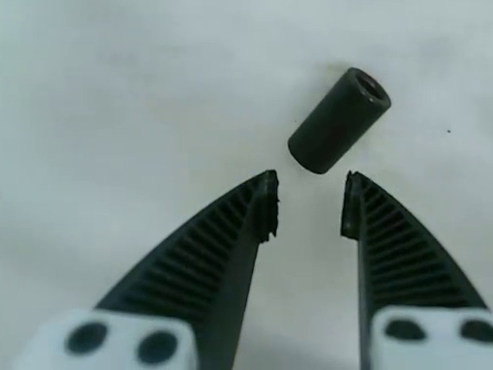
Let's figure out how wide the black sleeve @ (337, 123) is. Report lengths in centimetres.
about 1.9 cm
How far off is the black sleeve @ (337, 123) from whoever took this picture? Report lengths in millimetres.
about 151 mm
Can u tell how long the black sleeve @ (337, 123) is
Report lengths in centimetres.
about 4.2 cm
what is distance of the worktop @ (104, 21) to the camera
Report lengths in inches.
about 6.8 in
